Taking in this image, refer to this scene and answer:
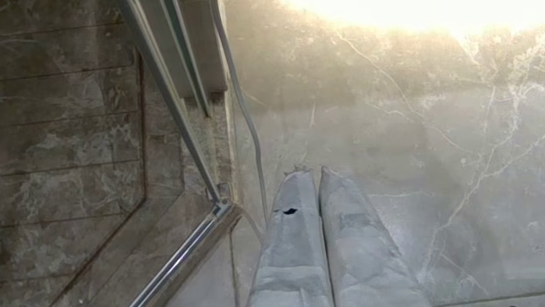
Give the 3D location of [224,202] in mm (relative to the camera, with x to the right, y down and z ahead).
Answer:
(-69, 71, 702)

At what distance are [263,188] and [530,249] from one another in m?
0.400

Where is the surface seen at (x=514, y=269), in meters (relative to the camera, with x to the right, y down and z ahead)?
(0.347, 0.168, 0.705)

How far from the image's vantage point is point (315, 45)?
836 mm

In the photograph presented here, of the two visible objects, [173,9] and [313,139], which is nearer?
[173,9]

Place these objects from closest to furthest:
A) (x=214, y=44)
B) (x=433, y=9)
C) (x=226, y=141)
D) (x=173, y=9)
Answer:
(x=173, y=9)
(x=214, y=44)
(x=226, y=141)
(x=433, y=9)

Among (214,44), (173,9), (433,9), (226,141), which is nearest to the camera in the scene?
(173,9)

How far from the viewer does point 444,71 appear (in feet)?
2.687

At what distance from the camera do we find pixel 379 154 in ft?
2.523

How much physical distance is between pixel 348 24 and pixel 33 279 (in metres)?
0.617

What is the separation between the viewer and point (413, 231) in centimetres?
72.6

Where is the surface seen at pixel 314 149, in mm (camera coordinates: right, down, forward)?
(63, -3, 772)

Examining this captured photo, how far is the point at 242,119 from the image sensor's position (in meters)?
0.789

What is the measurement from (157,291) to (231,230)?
0.448 ft

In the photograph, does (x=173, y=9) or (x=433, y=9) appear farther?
(x=433, y=9)

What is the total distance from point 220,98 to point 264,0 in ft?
0.686

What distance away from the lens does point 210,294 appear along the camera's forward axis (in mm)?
690

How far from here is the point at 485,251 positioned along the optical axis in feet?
2.345

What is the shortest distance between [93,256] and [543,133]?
0.698 metres

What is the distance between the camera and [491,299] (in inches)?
27.17

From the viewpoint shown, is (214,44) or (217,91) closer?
(214,44)

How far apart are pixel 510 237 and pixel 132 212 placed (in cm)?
55.1

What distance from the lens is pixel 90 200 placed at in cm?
72.1
